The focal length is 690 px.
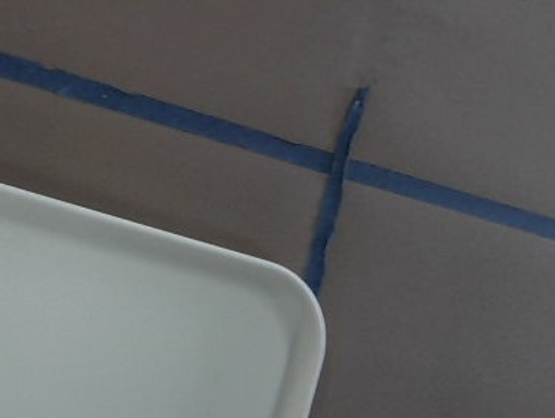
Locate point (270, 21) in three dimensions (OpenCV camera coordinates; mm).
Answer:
(-3, -83, 302)

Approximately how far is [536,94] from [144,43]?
0.656 ft

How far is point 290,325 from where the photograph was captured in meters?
0.299

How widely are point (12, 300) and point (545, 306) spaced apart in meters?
0.252

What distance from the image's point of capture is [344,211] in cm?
31.4

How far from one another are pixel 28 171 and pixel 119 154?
0.117 feet

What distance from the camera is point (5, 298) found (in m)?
0.261

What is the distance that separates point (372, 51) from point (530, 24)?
93mm

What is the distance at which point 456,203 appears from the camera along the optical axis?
336mm

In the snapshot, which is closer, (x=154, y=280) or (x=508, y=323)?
(x=154, y=280)

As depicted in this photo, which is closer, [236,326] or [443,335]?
[236,326]

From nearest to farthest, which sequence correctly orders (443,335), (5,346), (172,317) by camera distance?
1. (5,346)
2. (172,317)
3. (443,335)

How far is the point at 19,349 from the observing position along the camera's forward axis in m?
0.263

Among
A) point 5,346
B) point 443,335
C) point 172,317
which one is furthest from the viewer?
point 443,335

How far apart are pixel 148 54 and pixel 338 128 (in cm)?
9.1

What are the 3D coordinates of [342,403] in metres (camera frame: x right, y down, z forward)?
(0.029, 0.086, 0.313)

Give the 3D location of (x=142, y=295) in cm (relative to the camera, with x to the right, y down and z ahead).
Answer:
(-5.5, 3.5, 27.9)

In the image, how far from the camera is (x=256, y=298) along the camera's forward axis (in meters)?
0.295

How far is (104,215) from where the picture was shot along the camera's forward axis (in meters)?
0.268

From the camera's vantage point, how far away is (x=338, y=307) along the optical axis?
313 millimetres

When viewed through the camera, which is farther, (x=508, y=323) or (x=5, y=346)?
(x=508, y=323)

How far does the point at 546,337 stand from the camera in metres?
0.353

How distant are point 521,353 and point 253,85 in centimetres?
18.7
